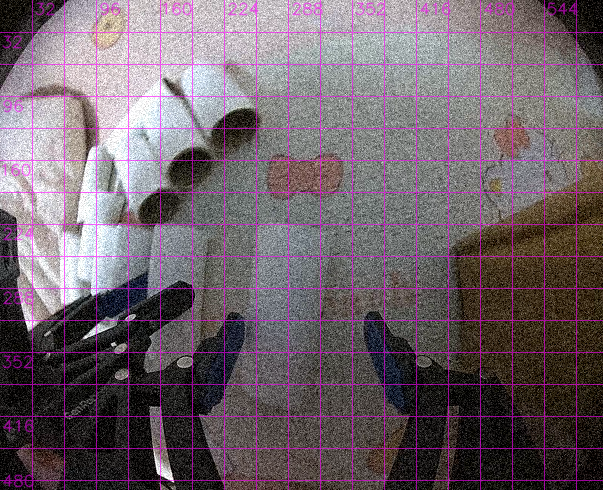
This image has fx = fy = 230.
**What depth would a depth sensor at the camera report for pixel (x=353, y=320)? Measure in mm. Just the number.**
143

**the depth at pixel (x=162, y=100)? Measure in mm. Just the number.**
147

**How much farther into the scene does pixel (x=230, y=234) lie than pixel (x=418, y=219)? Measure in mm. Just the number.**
27

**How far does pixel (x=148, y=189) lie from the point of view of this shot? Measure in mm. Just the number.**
138

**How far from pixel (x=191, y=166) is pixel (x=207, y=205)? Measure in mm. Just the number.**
37

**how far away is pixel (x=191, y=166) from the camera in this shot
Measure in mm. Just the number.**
164

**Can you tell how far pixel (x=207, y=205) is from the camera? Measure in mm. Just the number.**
168

